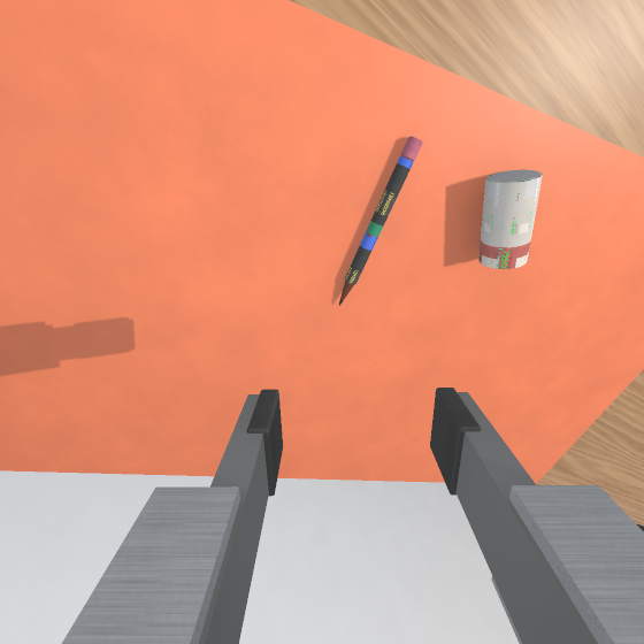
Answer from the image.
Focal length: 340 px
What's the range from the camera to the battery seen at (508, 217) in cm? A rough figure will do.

around 22 cm

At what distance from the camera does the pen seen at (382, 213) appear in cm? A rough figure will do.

around 23 cm

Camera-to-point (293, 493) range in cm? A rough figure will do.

around 66 cm

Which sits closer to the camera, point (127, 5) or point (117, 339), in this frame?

point (127, 5)

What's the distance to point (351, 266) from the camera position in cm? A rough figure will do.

around 25 cm

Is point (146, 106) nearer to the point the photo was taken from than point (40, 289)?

yes

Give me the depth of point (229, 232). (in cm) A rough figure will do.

around 23 cm

